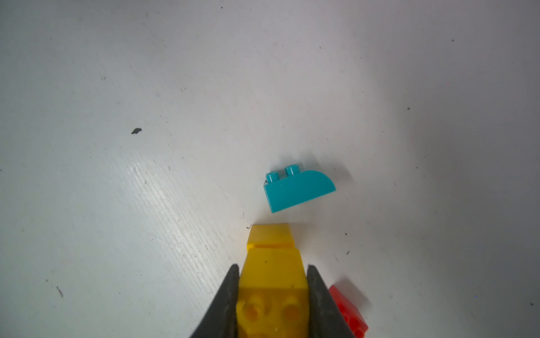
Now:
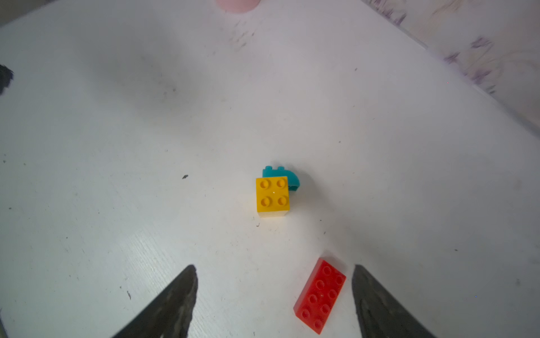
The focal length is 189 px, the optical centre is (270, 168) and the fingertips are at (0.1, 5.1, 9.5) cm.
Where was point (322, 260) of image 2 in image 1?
[334, 288]
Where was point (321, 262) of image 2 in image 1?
[333, 291]
